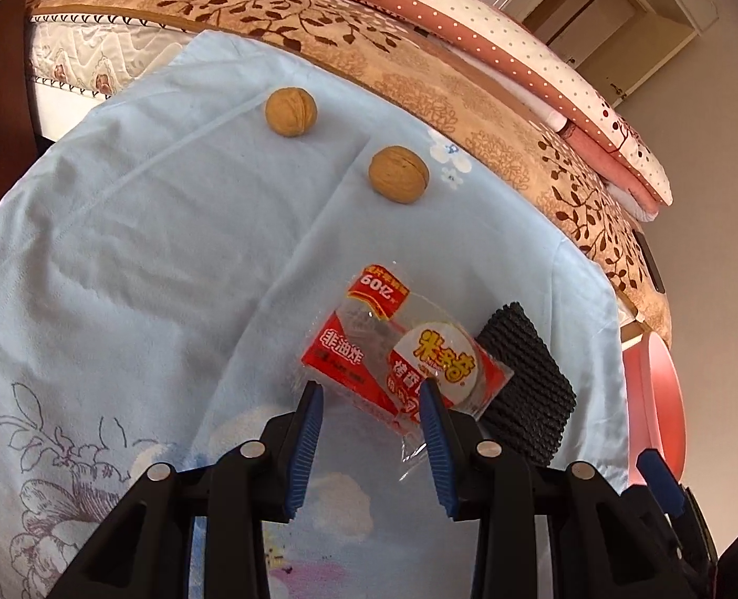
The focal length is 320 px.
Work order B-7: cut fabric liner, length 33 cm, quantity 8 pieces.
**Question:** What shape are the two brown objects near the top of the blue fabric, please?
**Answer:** Roughly round

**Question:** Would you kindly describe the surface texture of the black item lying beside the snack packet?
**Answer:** It has a bumpy, ridged texture arranged in rows.

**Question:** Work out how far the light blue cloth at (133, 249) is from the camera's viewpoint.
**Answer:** approximately 11.5 centimeters

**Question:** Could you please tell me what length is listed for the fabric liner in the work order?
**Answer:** The listed length is 33 cm.

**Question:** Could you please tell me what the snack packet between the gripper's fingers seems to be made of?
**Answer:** Clear, printed plastic

